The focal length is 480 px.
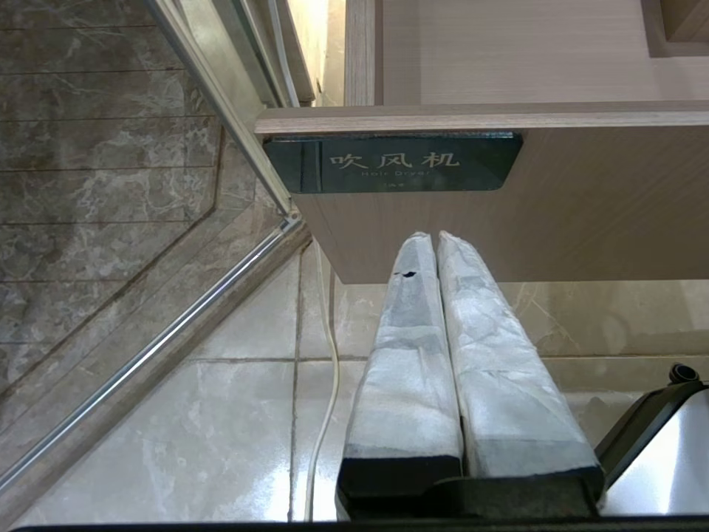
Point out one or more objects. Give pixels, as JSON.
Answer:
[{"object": "dark label", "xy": [391, 162]}]

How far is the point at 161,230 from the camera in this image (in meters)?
0.618

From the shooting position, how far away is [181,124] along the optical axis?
66.1cm

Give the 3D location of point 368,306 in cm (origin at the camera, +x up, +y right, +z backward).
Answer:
(-5.0, 1.7, -60.3)

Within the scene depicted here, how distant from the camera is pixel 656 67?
0.386 m

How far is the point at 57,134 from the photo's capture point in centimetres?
66.2

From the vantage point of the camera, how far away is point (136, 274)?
60.3 centimetres

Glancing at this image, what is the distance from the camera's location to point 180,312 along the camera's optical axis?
57.4 cm

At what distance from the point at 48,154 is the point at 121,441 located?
0.381 metres

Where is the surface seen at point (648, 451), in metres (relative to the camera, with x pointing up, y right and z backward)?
(-0.131, 0.209, -0.322)

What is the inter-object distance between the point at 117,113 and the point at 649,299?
744 mm

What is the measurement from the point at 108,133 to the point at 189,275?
23.7 cm

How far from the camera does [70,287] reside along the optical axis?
601 millimetres

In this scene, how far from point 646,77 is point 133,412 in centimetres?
63.3

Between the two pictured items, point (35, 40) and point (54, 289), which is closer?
point (54, 289)

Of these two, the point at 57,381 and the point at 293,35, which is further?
the point at 57,381

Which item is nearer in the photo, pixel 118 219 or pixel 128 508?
pixel 128 508

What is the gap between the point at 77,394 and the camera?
557 mm
